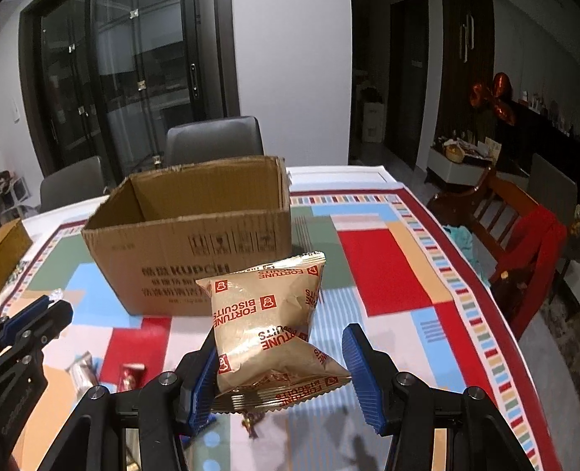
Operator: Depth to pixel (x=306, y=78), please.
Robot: That's 1.146 m.
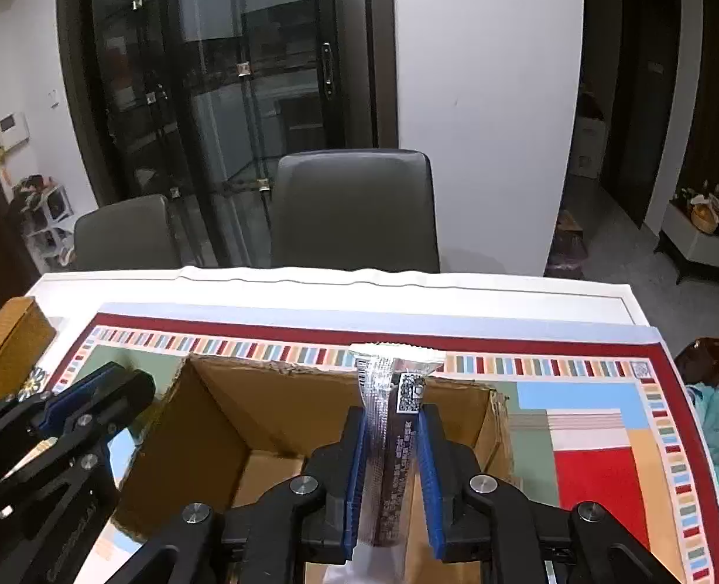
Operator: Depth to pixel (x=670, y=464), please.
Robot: That's 0.251 m.
